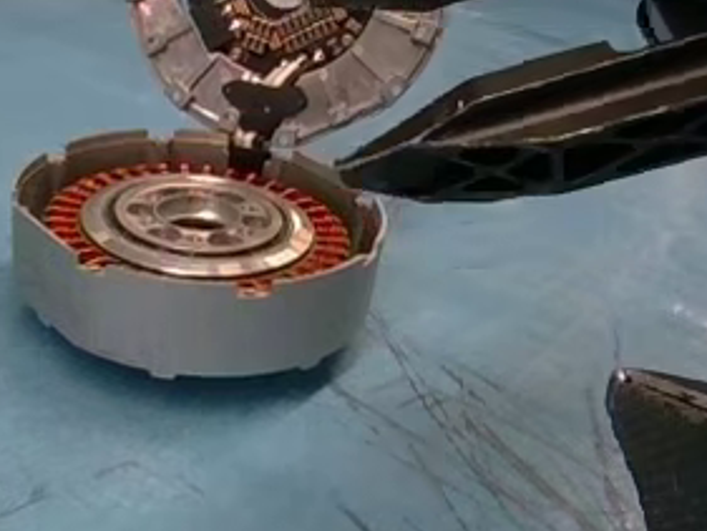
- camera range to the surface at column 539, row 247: 34.7 centimetres
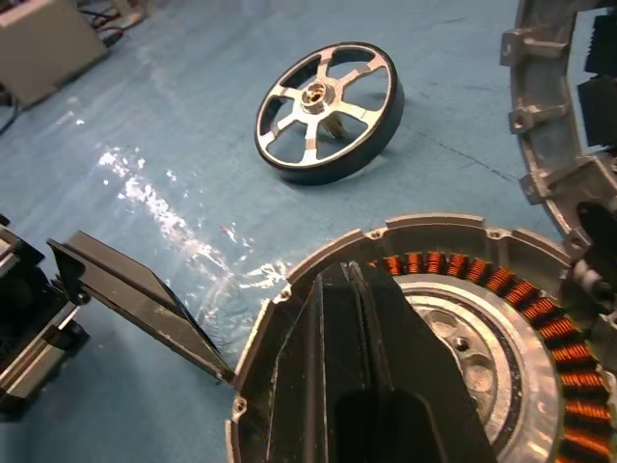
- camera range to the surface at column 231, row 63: 35.5 centimetres
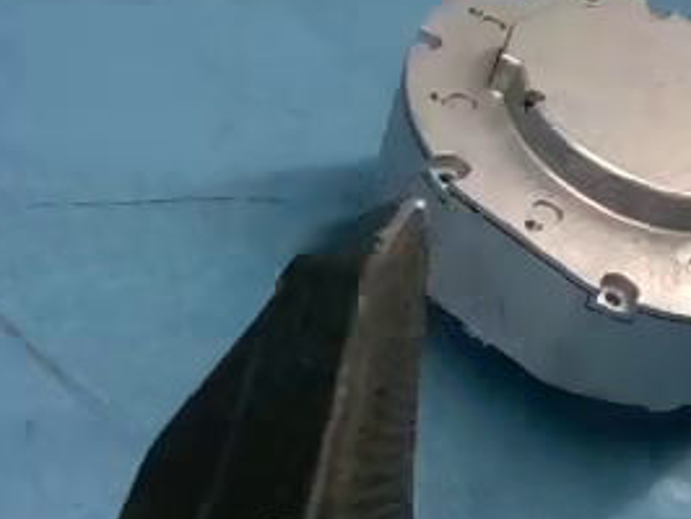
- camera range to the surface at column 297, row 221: 22.1 centimetres
